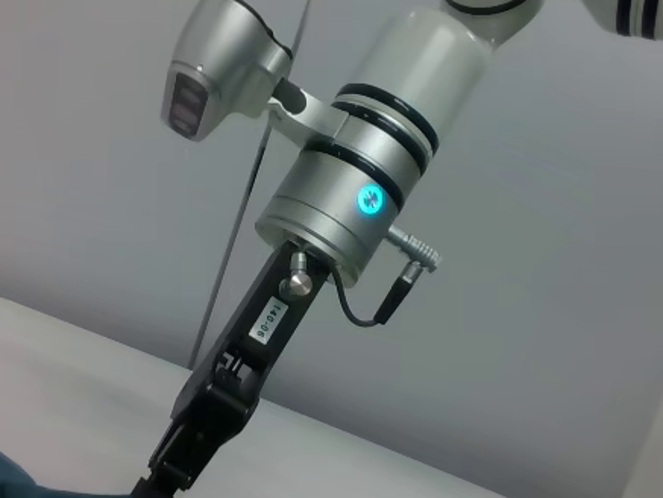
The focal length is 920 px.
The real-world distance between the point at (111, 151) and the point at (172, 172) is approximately six centimetres.
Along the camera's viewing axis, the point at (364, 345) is eighty-one centimetres out.
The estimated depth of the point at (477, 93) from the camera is seventy-eight centimetres.
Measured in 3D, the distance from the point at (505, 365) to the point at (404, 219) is fifteen centimetres.
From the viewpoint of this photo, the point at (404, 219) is eighty centimetres away.
